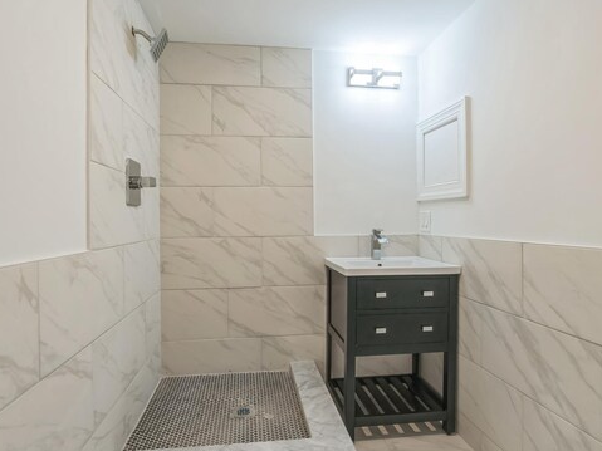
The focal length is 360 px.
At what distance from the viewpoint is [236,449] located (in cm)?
141

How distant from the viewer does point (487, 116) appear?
170 cm

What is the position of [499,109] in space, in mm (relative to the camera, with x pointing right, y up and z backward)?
(891, 521, -1617)

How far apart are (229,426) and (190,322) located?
0.72 meters

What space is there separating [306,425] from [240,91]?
1870 millimetres

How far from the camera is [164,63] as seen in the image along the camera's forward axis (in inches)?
84.4

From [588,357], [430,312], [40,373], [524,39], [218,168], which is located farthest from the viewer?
[218,168]

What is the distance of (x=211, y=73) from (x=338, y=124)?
86 cm

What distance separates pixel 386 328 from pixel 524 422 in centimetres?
64

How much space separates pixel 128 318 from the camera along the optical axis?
1580 mm

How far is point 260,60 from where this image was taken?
2221 millimetres

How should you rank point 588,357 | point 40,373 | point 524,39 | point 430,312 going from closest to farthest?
point 40,373 → point 588,357 → point 524,39 → point 430,312

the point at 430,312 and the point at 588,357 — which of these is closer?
the point at 588,357

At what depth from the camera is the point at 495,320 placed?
63.1 inches

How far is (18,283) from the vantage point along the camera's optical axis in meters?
0.81

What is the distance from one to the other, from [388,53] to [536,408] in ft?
6.79

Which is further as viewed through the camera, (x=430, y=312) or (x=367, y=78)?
(x=367, y=78)

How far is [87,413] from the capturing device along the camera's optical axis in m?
1.15

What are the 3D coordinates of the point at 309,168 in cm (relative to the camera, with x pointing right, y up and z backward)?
(5, 36, -228)

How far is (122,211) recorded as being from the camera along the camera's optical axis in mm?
1513

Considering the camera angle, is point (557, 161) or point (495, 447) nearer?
point (557, 161)

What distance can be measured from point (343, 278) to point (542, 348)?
880 millimetres

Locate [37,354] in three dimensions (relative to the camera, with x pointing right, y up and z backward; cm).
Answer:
(-65, -32, -88)
